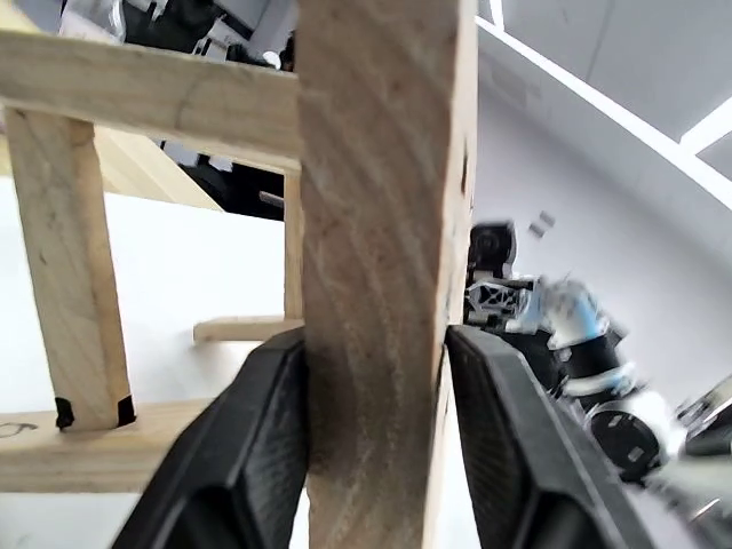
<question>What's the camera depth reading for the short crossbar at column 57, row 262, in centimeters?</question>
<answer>10.8 centimeters</answer>
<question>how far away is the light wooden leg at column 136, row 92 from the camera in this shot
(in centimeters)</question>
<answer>9.0 centimeters</answer>
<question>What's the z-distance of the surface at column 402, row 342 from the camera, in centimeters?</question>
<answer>7.4 centimeters</answer>
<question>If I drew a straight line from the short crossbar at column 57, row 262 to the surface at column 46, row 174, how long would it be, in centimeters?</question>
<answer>2.6 centimeters</answer>
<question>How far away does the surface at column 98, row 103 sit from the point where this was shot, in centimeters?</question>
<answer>9.2 centimeters</answer>
